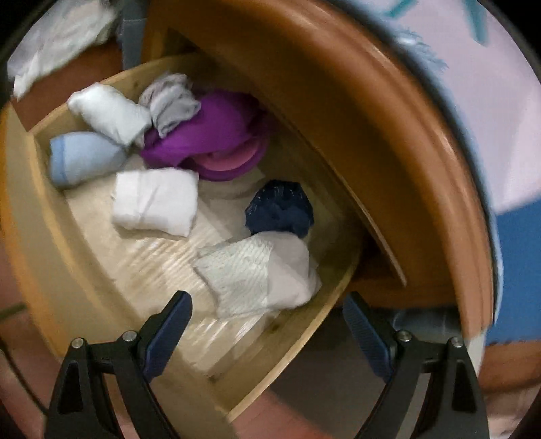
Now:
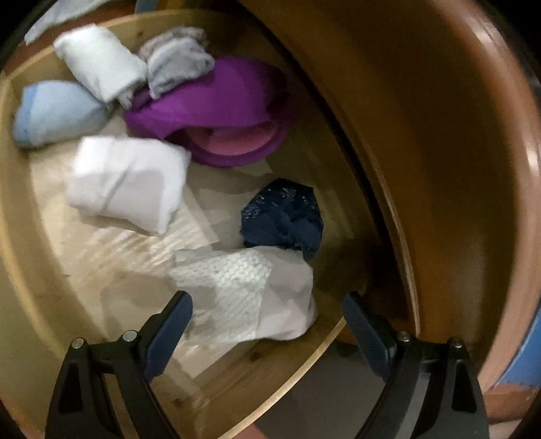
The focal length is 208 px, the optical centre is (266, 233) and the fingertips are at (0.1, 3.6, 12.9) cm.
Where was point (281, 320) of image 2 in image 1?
[286, 286]
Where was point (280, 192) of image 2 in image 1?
[272, 190]
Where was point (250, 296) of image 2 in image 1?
[259, 268]
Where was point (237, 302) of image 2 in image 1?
[250, 275]
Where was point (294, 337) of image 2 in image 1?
[302, 302]
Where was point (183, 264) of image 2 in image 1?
[206, 255]
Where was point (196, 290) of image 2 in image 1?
[218, 272]
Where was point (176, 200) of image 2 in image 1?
[194, 210]
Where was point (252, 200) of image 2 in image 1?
[252, 200]
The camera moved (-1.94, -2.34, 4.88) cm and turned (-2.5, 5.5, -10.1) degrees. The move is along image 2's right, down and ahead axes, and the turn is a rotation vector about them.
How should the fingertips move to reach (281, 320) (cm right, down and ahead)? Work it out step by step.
In image 1: (286, 286)
Lens distortion: too large to triangulate
Depth ≈ 15.2 cm
Right of the camera ≈ 1.1 cm
Down from the camera ≈ 6.8 cm
Offset = (right, down, depth) - fingertips = (1.1, 6.8, 15.2) - (0.1, 3.6, 12.9) = (1.0, 3.2, 2.3) cm
Between the fingers? no
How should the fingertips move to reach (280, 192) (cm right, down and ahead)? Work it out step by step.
In image 1: (272, 190)
Lens distortion: small
Corrected for the turn = (272, 190) rotated by (2.5, -5.5, 10.1) degrees = (260, 180)
Parallax in x = 260 - 280 = -20 px
Pixels from centre = 260 - 266 = -6 px
Depth = (focal length × move right - pixels from centre × move ahead) / parallax = (208 × (-1.94) - (-6) × 4.88) / (-20) = (-403.52 - (-29.28)) / (-20) = -374.24 / (-20) = 18.7 cm
Right of the camera = (x - centre x) × depth / focal length = (280 - 266) × 18.7 / 208 = 1.3 cm
Down from the camera = (y - centre y) × depth / focal length = (192 - 233) × 18.7 / 208 = -3.7 cm
Offset = (right, down, depth) - fingertips = (1.3, -3.7, 18.7) - (0.1, 3.6, 12.9) = (1.2, -7.3, 5.8) cm
Between the fingers? no
